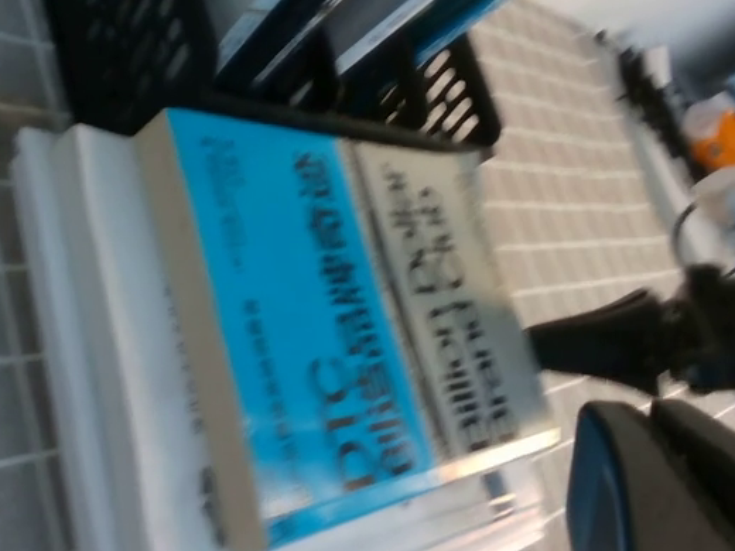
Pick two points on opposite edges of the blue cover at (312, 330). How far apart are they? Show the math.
True span ≈ 18.1 cm
Endpoints: (264, 126), (356, 516)
Span in pixels = sqrt((356 - 264)^2 + (516 - 126)^2) = 401 px
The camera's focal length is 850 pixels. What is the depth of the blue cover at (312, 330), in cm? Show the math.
Distance = focal length * true span / span in pixels = 850 * 18.1 / 401 = 38.4 cm
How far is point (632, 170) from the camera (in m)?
1.028
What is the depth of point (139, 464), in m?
0.310
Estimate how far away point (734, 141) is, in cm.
109.5
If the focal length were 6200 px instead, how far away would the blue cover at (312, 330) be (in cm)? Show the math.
Distance = focal length * true span / span in pixels = 6200 * 18.1 / 401 = 279.9 cm
